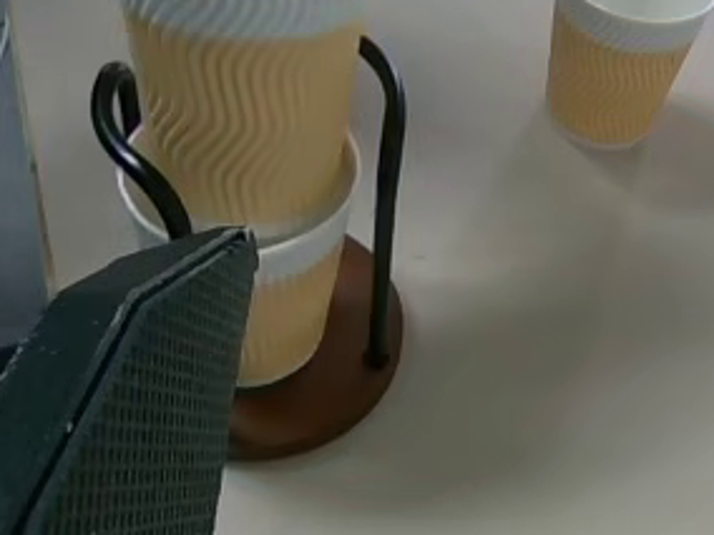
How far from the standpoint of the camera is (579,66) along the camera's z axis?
1.384 ft

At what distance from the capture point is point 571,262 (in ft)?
1.36

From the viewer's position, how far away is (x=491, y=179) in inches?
17.36

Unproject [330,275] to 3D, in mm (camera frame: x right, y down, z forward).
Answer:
(-8, 2, 338)

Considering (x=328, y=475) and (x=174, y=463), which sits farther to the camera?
(x=328, y=475)

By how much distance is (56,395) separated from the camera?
0.07 metres

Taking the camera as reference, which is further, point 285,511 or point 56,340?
point 285,511

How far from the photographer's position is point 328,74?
276 mm

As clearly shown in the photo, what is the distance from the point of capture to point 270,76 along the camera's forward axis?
266 mm

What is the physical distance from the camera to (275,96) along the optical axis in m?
0.27

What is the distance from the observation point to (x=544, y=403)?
1.220 ft

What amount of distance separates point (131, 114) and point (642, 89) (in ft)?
0.76

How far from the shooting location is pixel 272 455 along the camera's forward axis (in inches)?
13.81

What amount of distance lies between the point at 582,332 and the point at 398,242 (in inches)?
3.30

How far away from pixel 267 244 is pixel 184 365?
222 mm

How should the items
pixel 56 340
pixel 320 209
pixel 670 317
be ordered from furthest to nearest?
pixel 670 317
pixel 320 209
pixel 56 340

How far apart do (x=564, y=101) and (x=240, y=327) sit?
0.37m

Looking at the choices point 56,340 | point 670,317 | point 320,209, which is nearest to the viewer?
point 56,340

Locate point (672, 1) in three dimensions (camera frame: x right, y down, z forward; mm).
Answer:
(144, -122, 432)

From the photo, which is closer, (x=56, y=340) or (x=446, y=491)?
(x=56, y=340)

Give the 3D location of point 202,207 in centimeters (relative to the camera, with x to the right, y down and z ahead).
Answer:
(-4.4, -1.8, 29.9)

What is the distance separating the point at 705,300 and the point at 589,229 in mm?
58

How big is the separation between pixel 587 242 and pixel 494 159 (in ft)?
0.20
